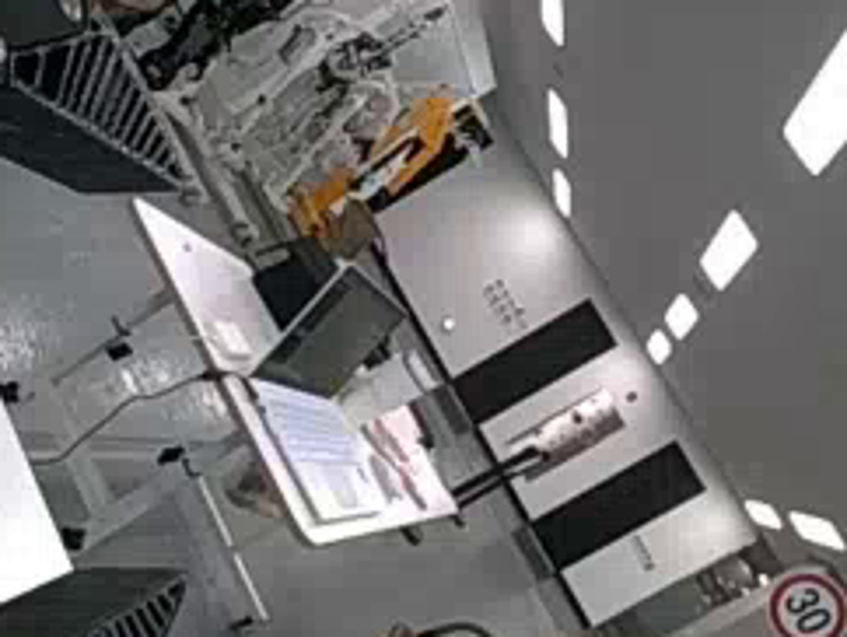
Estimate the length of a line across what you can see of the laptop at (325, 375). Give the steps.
True size ≈ 34.2 cm
Edge pixels: (313, 512), (335, 278)
Apparent size = √((335 - 313)² + (512 - 278)²) = 235 px
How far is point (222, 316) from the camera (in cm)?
120.3
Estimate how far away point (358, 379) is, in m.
1.594
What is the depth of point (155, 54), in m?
3.117
